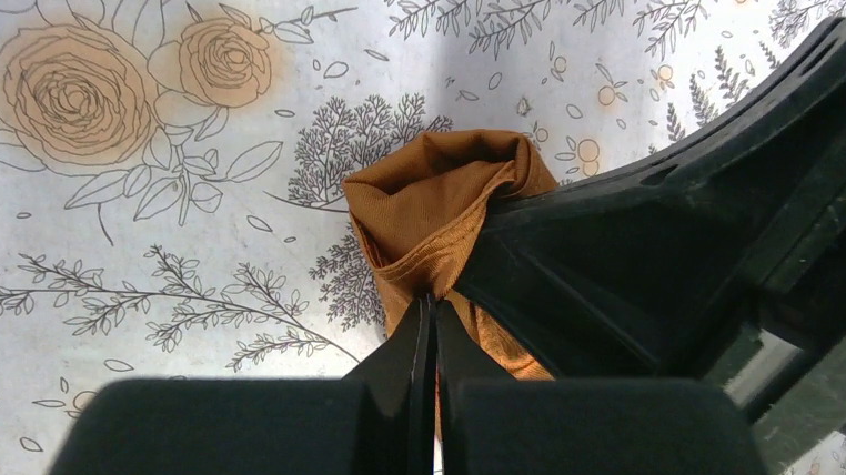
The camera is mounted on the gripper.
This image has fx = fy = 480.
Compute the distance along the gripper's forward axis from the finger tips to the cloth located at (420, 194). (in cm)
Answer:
About 2.7 centimetres
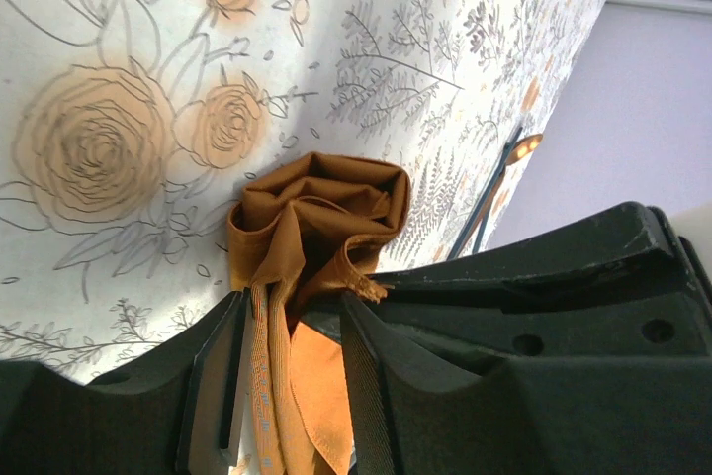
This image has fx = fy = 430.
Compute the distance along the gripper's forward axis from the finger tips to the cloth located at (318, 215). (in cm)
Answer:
About 2.3 centimetres
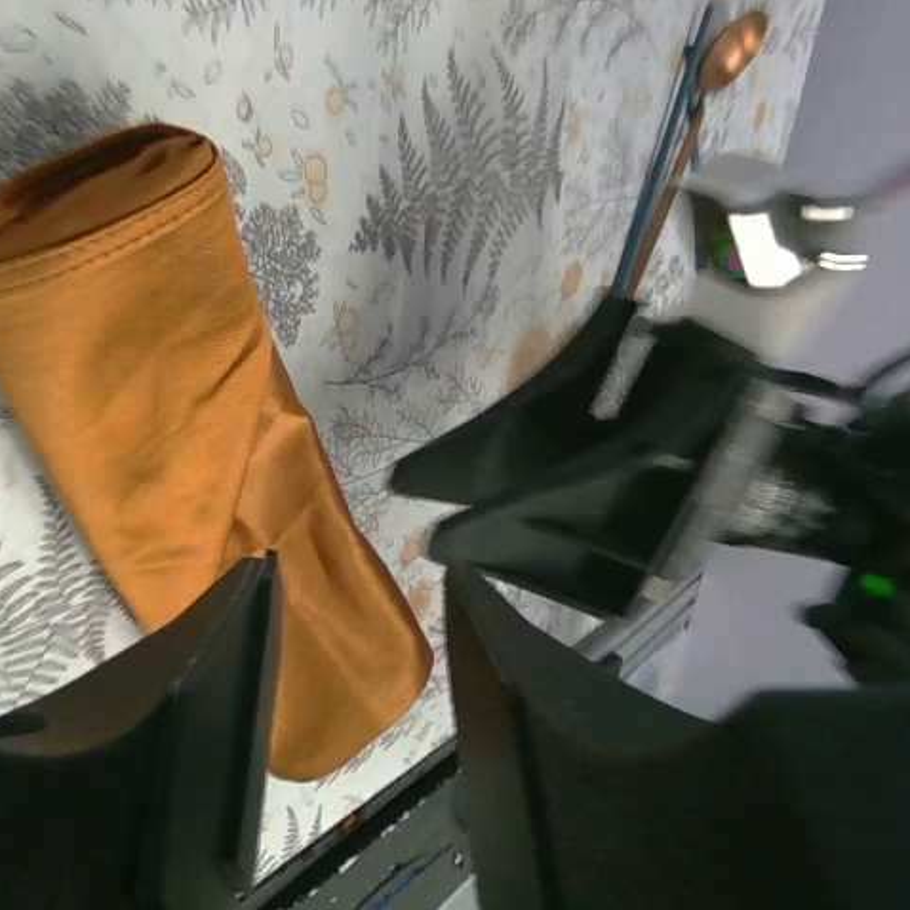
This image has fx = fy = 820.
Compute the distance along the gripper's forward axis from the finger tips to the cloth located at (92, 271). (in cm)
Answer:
About 7.7 centimetres
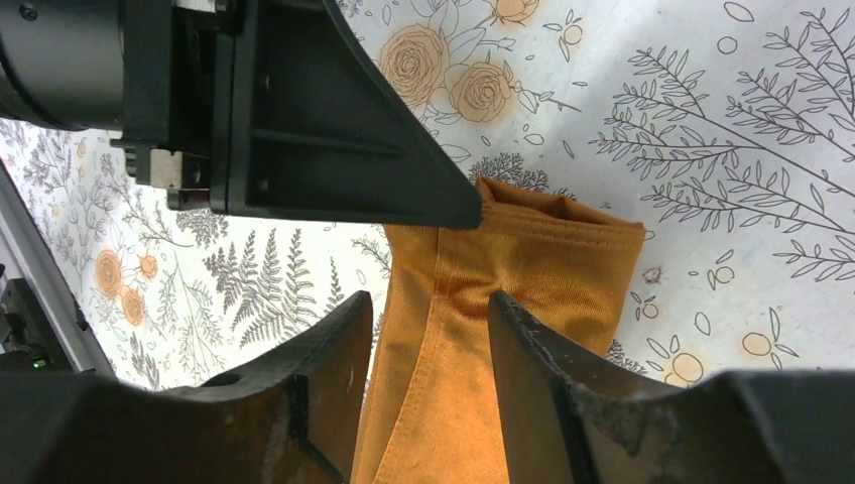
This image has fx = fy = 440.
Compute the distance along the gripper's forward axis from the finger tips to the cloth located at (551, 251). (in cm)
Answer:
About 2.2 centimetres
